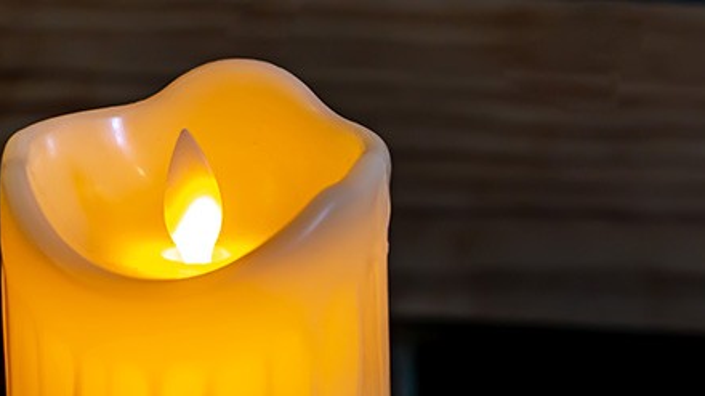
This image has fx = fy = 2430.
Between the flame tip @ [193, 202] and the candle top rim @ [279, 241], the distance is 4 centimeters.
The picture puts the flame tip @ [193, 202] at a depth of 48 centimeters.
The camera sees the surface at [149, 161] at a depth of 51 centimeters.
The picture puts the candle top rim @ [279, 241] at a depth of 45 centimeters.
